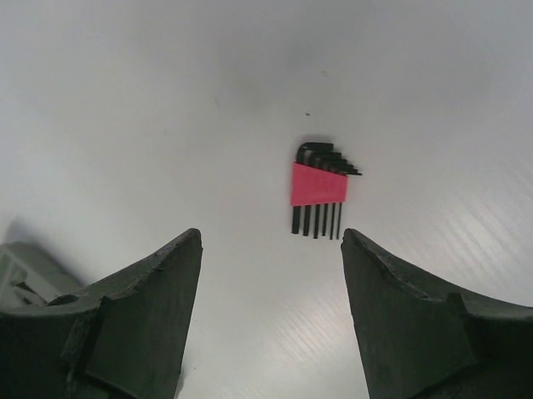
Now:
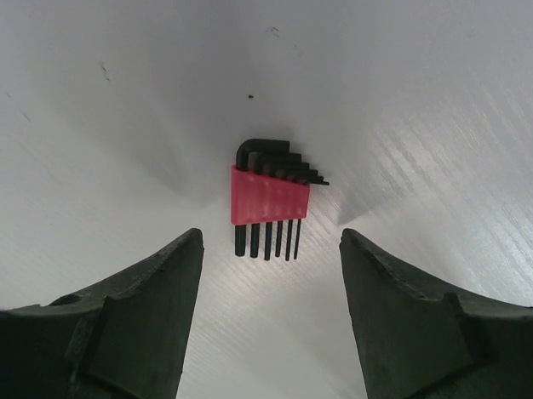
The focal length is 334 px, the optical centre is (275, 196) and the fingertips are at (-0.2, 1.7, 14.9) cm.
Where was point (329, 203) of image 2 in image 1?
[363, 190]
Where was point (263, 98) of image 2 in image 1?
[315, 114]
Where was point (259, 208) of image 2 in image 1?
[310, 193]
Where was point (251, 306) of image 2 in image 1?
[303, 280]
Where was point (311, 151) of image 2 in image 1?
[348, 151]
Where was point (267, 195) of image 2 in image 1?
[316, 183]
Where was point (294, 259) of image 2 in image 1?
[336, 238]
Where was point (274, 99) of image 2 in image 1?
[323, 115]
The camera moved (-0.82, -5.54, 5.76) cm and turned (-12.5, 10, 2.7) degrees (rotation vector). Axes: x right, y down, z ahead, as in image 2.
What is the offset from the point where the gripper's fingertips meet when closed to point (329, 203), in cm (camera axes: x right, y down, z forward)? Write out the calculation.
Match in image 1: (363, 190)
Lens distortion: small
Without the rotation = (363, 190) rotated by (12.5, -10, -2.7) degrees = (302, 114)
Disparity in y = 114 - 203 = -89 px
Pixels from centre = 114 - 196 = -82 px
Depth = (focal length * move down - pixels from centre * move ahead) / disparity = (334 * (-5.54) - (-82) * 5.76) / (-89) = (-1850.36 - (-472.32)) / (-89) = -1378.04 / (-89) = 15.5 cm
Right of the camera = (x - centre x) * depth / focal length = (329 - 275) * 15.5 / 334 = 2.5 cm
Down from the camera = (y - centre y) * depth / focal length = (203 - 196) * 15.5 / 334 = 0.3 cm
Offset = (right, down, depth) - fingertips = (2.5, 0.3, 15.5) - (-0.2, 1.7, 14.9) = (2.7, -1.4, 0.6) cm
Is that point where the fingertips would close? maybe
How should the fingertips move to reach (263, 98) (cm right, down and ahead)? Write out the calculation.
Match in image 1: (315, 114)
Lens distortion: small
Without the rotation = (315, 114) rotated by (12.5, -10, -2.7) degrees = (251, 31)
Disparity in y = 31 - 98 = -67 px
Pixels from centre = 31 - 196 = -165 px
Depth = (focal length * move down - pixels from centre * move ahead) / disparity = (334 * (-5.54) - (-165) * 5.76) / (-67) = (-1850.36 - (-950.4)) / (-67) = -899.96 / (-67) = 13.4 cm
Right of the camera = (x - centre x) * depth / focal length = (263 - 275) * 13.4 / 334 = -0.5 cm
Down from the camera = (y - centre y) * depth / focal length = (98 - 196) * 13.4 / 334 = -3.9 cm
Offset = (right, down, depth) - fingertips = (-0.5, -3.9, 13.4) - (-0.2, 1.7, 14.9) = (-0.3, -5.6, -1.5) cm
Is that point where the fingertips would close? no
